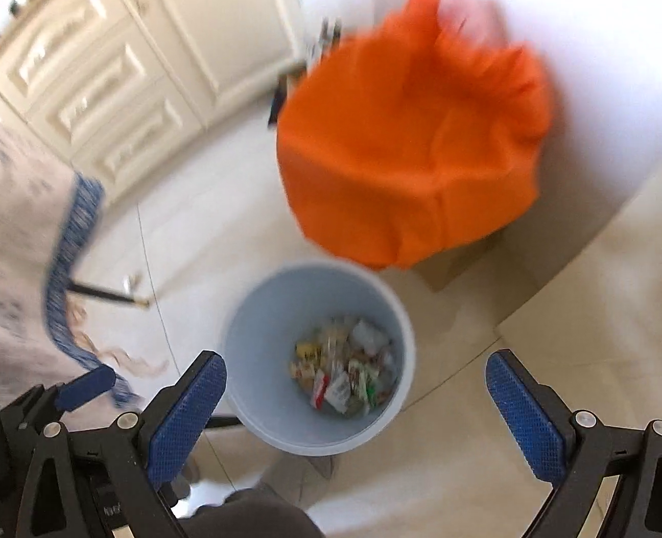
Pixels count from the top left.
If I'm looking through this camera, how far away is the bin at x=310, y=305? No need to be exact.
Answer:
52 centimetres
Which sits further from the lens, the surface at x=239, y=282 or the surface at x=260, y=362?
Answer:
the surface at x=239, y=282
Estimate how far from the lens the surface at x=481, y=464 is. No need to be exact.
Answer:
47 centimetres
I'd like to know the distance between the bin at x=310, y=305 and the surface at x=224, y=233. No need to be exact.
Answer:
39 centimetres
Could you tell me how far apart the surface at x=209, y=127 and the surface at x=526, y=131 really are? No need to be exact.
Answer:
89 centimetres
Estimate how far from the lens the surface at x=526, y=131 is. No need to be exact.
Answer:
26 centimetres
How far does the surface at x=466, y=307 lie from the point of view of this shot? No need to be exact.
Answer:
59 centimetres
